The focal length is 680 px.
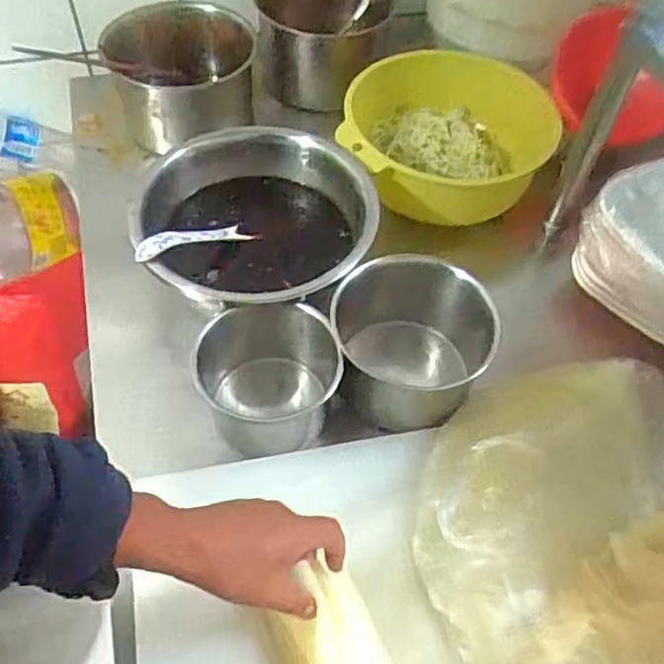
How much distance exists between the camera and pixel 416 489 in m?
0.621

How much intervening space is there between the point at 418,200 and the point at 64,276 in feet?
1.878

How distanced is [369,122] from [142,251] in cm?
45.8

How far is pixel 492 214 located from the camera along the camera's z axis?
2.779 ft

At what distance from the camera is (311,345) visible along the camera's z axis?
2.260 feet

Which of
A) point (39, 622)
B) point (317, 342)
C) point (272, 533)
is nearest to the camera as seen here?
point (272, 533)

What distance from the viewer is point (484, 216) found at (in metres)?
0.849

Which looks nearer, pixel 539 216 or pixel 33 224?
pixel 539 216

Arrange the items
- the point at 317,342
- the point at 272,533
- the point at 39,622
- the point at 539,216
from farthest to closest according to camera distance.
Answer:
1. the point at 39,622
2. the point at 539,216
3. the point at 317,342
4. the point at 272,533

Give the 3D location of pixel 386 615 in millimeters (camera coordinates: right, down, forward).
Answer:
(47, 243, 580)

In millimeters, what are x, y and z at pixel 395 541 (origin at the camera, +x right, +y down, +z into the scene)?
(58, 190, 610)

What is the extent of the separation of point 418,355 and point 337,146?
0.264 m

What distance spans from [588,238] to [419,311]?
19.4 centimetres

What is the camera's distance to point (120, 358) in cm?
89.0

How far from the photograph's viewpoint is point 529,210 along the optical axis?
840 mm

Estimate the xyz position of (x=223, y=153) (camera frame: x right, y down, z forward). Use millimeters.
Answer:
(-129, -213, 808)

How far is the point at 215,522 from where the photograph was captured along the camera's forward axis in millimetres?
497

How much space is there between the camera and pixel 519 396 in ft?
2.217

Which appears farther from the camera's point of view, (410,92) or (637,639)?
(410,92)

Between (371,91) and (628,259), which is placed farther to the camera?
(371,91)

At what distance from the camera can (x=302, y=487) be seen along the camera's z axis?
2.080 feet

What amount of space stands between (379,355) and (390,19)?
0.543 meters

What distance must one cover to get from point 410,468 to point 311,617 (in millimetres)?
166
